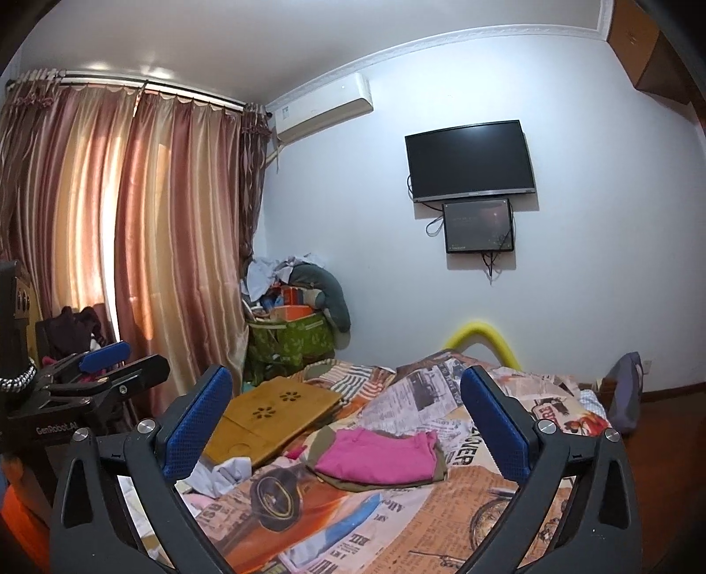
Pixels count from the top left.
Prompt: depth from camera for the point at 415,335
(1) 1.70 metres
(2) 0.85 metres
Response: 1

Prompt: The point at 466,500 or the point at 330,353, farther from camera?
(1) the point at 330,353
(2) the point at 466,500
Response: 1

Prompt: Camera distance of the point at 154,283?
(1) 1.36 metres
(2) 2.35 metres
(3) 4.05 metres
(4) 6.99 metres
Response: 1

